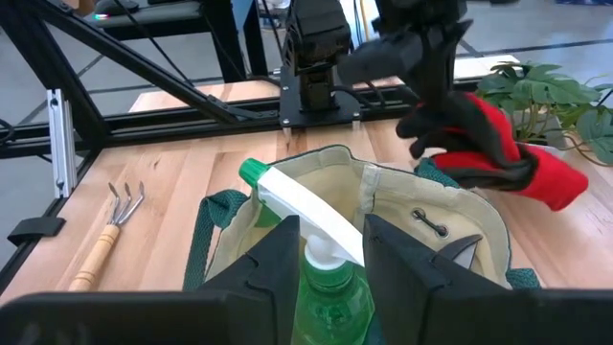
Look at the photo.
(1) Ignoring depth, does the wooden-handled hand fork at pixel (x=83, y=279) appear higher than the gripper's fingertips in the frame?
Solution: No.
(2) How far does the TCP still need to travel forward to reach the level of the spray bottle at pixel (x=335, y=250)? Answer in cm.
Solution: The spray bottle at pixel (x=335, y=250) is 4.2 cm ahead.
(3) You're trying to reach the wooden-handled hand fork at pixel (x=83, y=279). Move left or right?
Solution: From what I can see, left.
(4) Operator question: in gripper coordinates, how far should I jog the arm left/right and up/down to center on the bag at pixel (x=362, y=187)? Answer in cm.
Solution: The alignment correction needed for the bag at pixel (x=362, y=187) in the gripper's own frame is 3.0 cm to the right and 2.9 cm down.
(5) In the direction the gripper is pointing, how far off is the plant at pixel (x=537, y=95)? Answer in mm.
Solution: Roughly 195 mm ahead of the tips.
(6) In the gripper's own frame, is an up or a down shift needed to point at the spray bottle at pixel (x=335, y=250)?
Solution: For pointing at the spray bottle at pixel (x=335, y=250), the required vertical shift in the gripper's own frame is down.
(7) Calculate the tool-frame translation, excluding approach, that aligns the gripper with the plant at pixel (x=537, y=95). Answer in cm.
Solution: The sideways and vertical offset from the gripper's axis to the plant at pixel (x=537, y=95) is 20.4 cm to the right and 2.4 cm up.
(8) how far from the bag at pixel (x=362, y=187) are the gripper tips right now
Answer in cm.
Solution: Estimated at 11.2 cm.
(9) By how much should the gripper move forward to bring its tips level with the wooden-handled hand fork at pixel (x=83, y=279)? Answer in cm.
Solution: Something like 15.6 cm.
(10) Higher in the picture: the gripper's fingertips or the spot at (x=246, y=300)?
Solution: In the picture, the gripper's fingertips appear higher than the spot at (x=246, y=300).
